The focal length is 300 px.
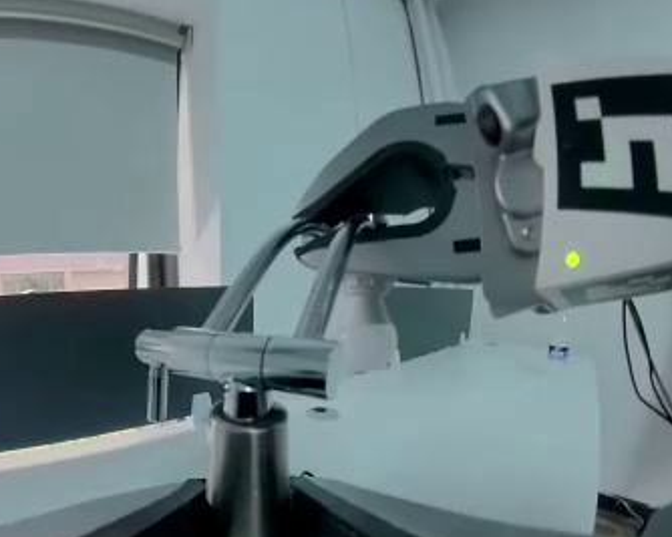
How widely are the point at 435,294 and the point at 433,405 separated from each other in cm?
55.2

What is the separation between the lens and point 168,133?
2.357ft

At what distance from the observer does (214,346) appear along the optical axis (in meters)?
0.08

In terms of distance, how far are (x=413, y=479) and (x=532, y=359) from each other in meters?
1.05

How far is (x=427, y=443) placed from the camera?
1.556ft

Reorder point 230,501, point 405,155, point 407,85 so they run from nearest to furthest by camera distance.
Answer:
point 230,501 → point 405,155 → point 407,85

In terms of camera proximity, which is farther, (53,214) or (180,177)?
(180,177)

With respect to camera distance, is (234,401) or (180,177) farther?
(180,177)

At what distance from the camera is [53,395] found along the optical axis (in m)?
0.29

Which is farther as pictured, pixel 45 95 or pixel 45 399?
pixel 45 95

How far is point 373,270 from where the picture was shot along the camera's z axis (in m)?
0.16

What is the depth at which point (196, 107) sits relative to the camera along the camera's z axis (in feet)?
2.28

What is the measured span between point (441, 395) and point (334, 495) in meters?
0.73

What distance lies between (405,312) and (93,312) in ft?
2.82

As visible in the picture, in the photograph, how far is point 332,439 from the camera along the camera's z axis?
0.46 meters

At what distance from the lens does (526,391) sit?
2.542 ft

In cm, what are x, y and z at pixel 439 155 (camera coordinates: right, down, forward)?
(5.2, -5.6, 15.5)

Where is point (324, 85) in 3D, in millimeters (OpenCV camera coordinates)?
(-13, -578, 935)

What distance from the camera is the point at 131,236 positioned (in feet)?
2.07

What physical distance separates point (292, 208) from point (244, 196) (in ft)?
0.48

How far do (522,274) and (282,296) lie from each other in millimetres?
650

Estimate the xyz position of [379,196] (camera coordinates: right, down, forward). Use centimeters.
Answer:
(2.6, -4.4, 19.0)

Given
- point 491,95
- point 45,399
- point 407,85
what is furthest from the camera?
point 407,85
